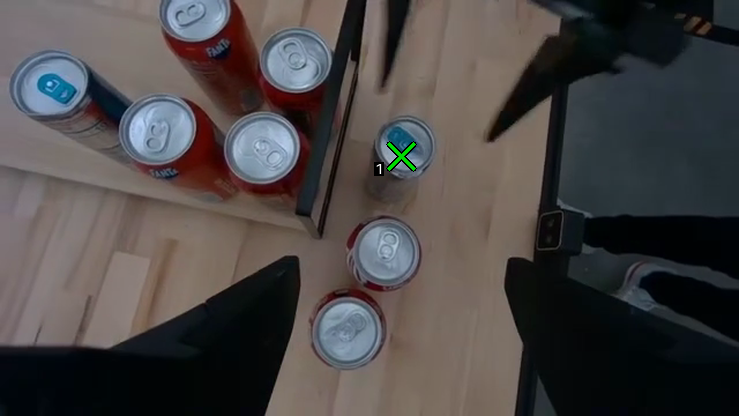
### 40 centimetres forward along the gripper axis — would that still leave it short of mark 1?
no

